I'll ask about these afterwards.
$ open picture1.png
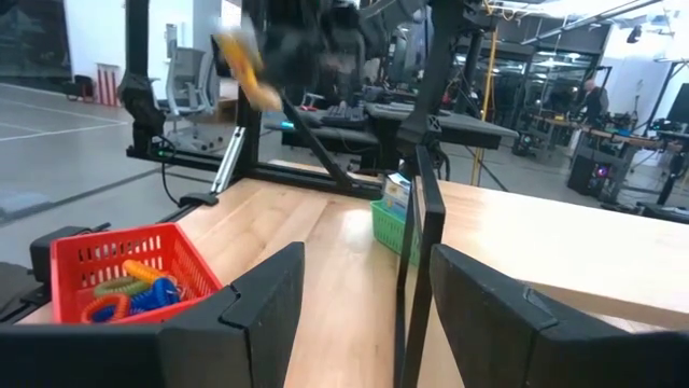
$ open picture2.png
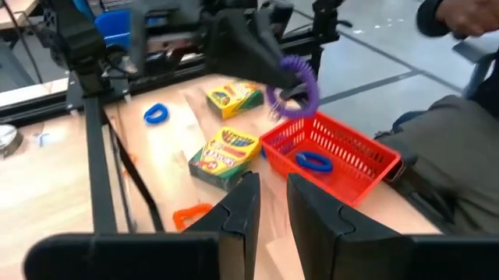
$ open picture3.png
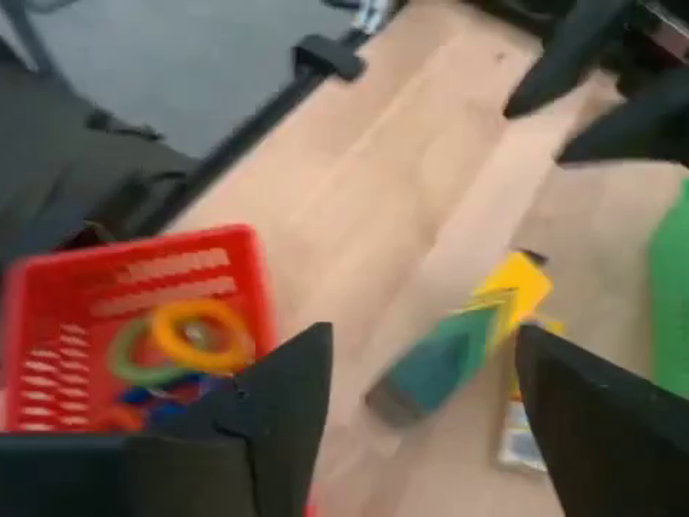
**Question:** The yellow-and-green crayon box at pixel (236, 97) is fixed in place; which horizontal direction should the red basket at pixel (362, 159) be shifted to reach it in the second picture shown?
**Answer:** Left

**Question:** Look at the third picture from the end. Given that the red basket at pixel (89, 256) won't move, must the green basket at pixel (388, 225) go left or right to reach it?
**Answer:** Left

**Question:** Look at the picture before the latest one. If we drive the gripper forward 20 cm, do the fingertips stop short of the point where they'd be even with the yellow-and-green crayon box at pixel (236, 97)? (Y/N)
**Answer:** Y

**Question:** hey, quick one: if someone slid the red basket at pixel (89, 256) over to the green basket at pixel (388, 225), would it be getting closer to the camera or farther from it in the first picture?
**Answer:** Farther

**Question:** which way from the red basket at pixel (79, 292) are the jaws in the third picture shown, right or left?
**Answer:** Right

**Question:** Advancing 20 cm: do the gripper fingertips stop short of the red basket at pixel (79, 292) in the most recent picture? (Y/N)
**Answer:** N

